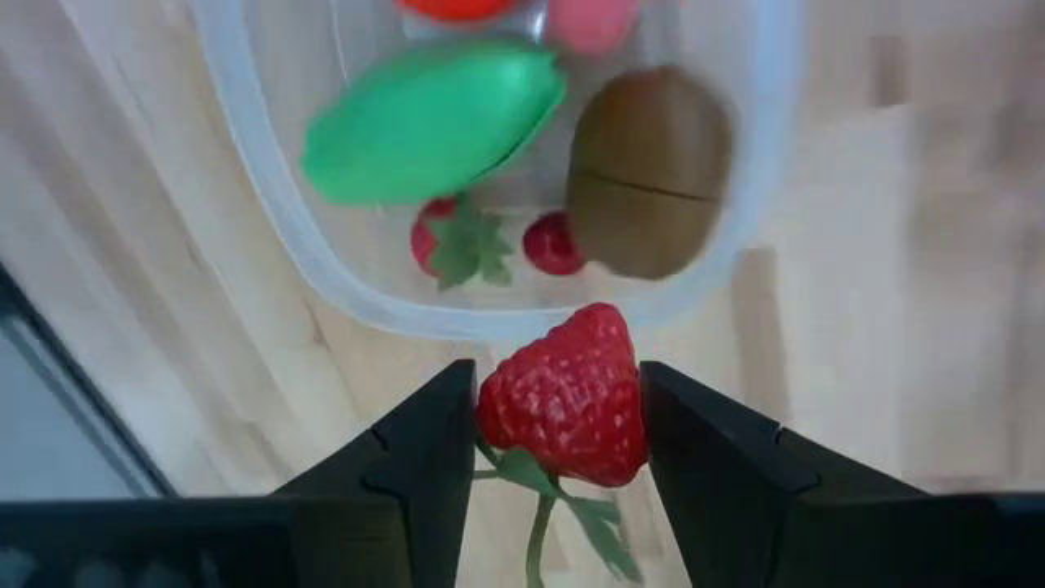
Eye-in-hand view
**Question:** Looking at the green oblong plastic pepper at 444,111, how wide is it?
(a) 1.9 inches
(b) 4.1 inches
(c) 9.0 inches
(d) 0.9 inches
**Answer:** a

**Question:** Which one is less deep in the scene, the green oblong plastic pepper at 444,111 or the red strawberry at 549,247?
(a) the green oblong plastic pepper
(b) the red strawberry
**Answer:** a

